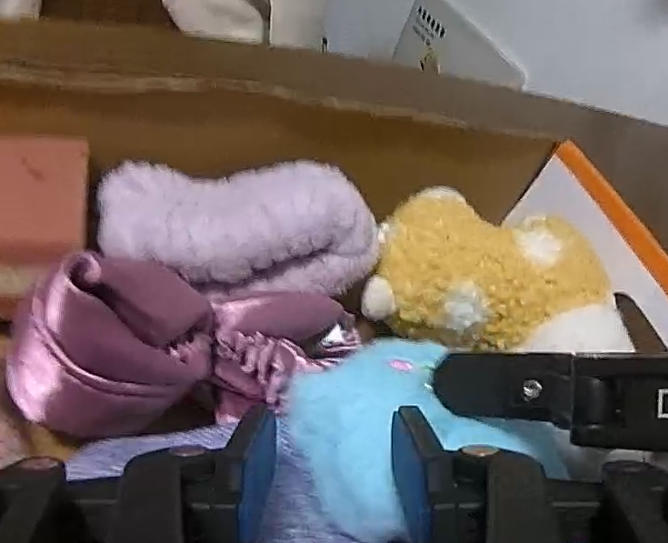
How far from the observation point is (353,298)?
0.251m

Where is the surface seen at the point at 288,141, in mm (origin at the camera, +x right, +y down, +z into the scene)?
(-18, -51, 266)

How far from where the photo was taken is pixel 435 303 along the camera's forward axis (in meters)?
0.243

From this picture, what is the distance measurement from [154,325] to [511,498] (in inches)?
4.30

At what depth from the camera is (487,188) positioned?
31.3 centimetres

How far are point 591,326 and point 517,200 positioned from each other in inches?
4.12

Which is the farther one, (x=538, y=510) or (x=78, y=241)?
(x=78, y=241)

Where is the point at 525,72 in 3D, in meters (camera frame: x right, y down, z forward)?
(0.325, -0.337, 1.090)

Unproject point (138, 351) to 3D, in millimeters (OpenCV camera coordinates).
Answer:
(-50, 20, 168)

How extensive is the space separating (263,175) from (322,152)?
0.113ft

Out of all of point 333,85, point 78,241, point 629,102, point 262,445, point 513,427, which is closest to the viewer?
point 262,445

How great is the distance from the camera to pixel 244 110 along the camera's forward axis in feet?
0.833

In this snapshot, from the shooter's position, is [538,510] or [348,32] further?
[348,32]

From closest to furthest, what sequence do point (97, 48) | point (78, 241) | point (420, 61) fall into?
1. point (78, 241)
2. point (97, 48)
3. point (420, 61)

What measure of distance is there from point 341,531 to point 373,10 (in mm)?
1591

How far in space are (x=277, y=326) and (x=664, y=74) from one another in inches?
32.68

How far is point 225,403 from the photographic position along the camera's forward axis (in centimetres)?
19.2

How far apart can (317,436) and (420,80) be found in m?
0.392

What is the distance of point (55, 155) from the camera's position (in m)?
0.228

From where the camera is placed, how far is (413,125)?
0.909 feet

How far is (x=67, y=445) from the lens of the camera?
0.607 feet

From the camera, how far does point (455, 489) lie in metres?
0.104

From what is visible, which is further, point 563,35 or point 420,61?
point 420,61
